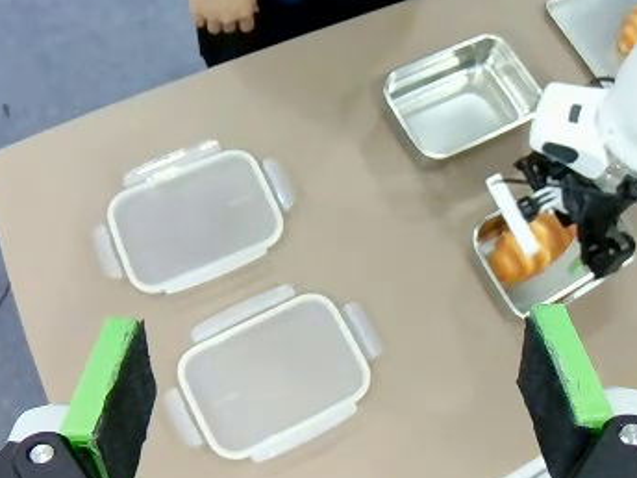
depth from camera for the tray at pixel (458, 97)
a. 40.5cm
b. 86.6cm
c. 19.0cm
b.
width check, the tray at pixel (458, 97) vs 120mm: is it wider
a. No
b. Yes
b.
